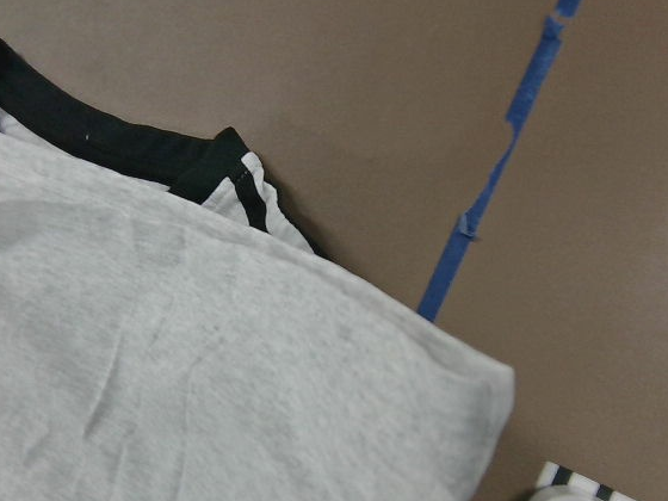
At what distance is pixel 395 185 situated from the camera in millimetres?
286

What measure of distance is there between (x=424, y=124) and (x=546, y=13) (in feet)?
0.278

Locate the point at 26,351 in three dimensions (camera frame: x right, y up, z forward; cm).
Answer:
(-15.4, -5.1, 27.4)

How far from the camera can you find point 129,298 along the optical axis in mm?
272

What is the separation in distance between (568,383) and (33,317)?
10.53 inches

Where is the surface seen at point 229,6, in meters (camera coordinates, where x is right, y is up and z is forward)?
(-0.058, 0.136, 0.310)

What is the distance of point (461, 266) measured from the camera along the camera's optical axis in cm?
27.7

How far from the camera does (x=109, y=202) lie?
0.283 metres

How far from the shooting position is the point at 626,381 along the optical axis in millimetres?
264

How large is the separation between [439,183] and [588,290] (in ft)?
0.295

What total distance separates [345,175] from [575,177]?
0.115m

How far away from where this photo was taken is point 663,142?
27.3 cm

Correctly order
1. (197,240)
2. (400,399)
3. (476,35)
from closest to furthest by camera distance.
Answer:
(400,399), (197,240), (476,35)

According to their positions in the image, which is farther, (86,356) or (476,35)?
(476,35)

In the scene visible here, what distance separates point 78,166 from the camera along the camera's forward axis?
293 mm

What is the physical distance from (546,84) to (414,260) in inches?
4.44

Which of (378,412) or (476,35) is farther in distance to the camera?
(476,35)

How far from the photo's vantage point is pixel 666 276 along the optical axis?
0.876 ft

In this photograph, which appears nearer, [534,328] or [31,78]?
[534,328]

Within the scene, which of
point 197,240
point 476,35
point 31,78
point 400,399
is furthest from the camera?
point 31,78

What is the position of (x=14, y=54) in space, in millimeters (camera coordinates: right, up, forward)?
(-184, 113, 319)

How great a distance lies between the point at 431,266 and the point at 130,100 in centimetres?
18.8

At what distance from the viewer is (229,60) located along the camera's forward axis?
30.5 centimetres
